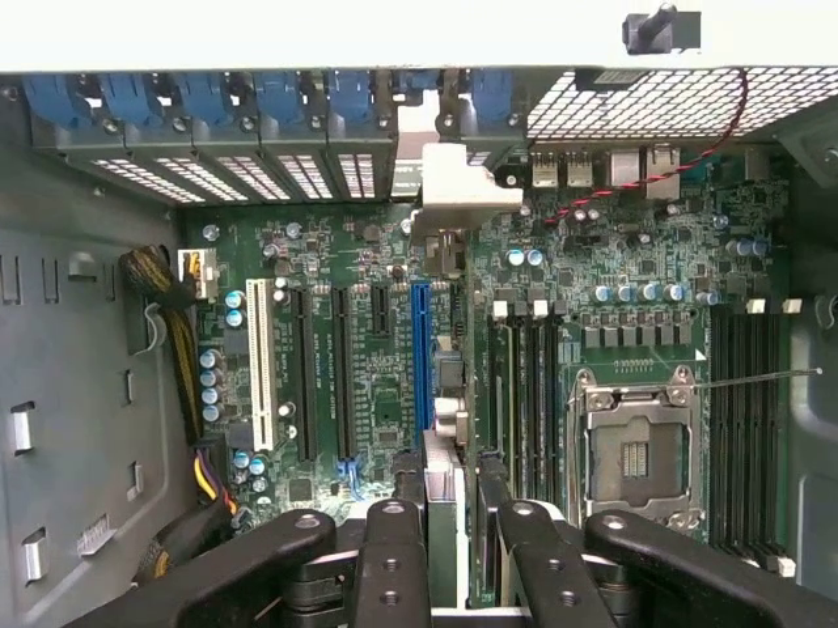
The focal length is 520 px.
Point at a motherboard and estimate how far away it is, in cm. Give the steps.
Location: (585, 321)
Edge pixels: (200, 356), (787, 356)
Span in the image = 787 - 200 = 587 px
Physical span ~ 31.3 cm
Depth = focal length * physical span / span in the image = 520 * 31.3 / 587 = 27.7 cm
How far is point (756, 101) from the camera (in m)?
0.190
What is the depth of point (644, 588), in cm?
9.5
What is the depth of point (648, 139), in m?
0.232
